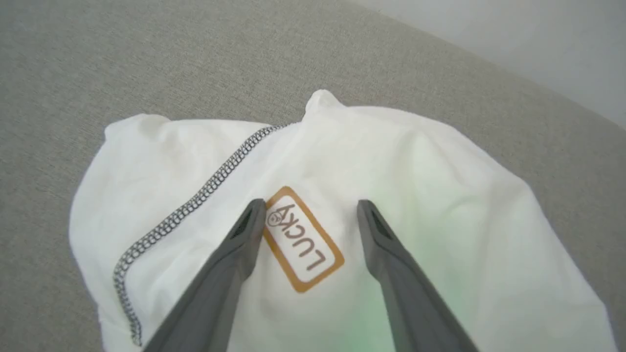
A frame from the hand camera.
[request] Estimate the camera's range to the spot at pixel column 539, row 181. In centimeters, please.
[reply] 21.2
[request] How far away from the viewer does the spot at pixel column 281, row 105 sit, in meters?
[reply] 0.197
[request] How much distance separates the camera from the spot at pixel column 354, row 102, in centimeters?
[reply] 21.0
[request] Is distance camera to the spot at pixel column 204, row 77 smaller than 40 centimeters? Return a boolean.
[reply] true
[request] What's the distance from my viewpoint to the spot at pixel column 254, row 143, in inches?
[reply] 5.2
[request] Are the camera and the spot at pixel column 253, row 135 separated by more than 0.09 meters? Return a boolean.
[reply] true
